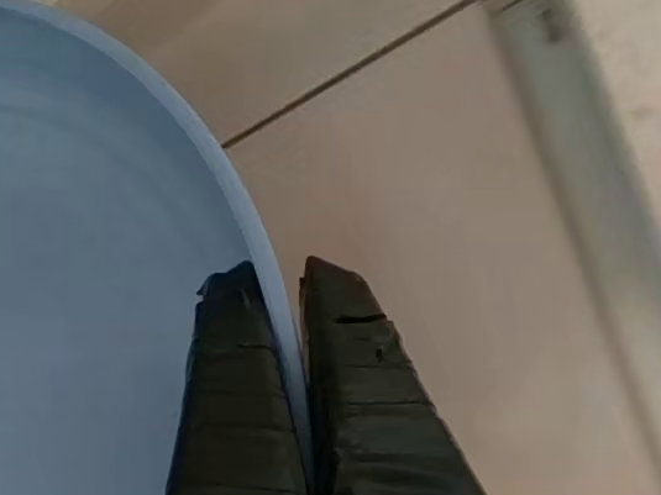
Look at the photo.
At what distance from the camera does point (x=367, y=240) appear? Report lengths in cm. ~37.7 centimetres
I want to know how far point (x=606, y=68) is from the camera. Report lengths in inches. ~11.6 inches
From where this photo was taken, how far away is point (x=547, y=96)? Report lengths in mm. ~324 millimetres
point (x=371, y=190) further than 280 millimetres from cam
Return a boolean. true
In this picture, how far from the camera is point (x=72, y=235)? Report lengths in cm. ~16.8 centimetres
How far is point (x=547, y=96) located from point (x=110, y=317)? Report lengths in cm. ~21.6 centimetres
